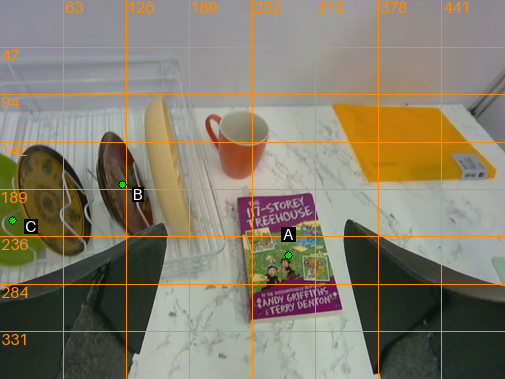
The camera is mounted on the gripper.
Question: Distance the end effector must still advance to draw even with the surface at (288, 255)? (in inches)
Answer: It's 6 inches.

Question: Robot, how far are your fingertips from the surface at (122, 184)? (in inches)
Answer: roughly 13 inches

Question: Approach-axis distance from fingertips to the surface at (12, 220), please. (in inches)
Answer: Around 5 inches to go.

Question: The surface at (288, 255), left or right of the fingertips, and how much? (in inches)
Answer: About 2 inches to the right, I think.

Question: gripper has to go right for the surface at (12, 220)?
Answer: no

